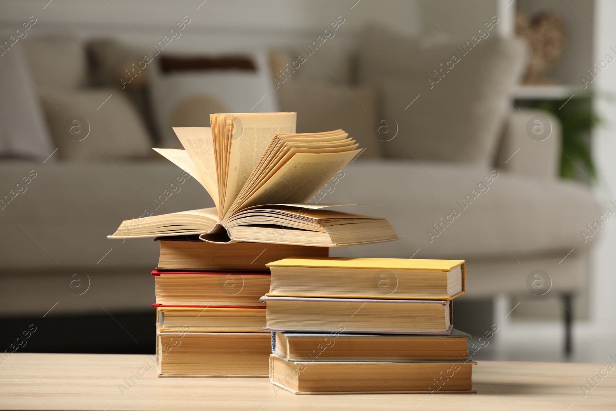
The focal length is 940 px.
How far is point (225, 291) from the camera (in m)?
0.938
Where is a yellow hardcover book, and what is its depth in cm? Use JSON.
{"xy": [368, 277], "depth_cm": 87.3}
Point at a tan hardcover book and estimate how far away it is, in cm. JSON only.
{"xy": [263, 184], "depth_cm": 93.0}
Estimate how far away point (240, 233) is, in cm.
91.6
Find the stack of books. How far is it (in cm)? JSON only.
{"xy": [243, 235], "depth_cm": 91.4}
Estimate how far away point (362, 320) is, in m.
0.877
